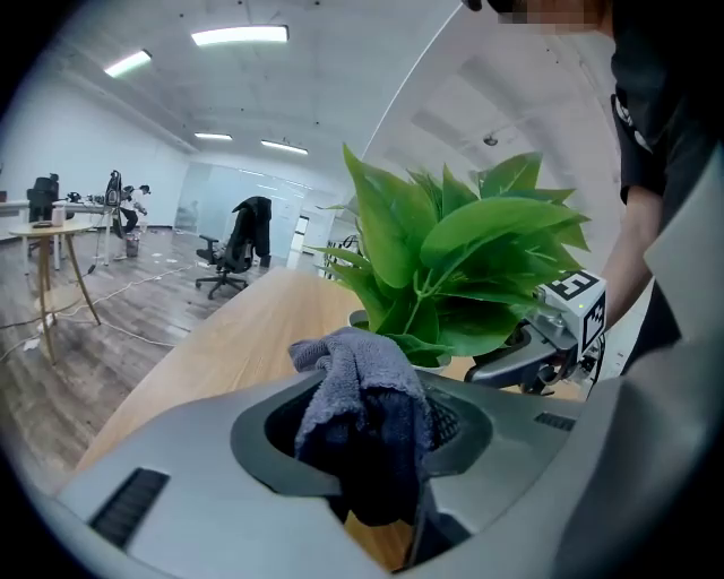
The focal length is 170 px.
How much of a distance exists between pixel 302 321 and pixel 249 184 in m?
5.54

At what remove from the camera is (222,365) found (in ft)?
0.54

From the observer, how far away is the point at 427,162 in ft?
11.51

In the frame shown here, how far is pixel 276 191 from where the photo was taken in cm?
423.4

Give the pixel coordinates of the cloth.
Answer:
(350, 368)

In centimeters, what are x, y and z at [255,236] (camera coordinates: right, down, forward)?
(-114.4, -55.5, 160.2)

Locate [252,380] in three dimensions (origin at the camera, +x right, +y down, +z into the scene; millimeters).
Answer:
(-130, 108, 167)

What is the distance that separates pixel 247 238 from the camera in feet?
5.10

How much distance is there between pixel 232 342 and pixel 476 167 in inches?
186.99

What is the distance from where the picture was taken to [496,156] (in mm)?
2340

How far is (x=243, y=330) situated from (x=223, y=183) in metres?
5.79

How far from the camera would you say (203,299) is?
1.41 meters

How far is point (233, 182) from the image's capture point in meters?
3.64

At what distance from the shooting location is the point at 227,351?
0.622 ft

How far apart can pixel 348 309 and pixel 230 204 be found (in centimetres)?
548.7
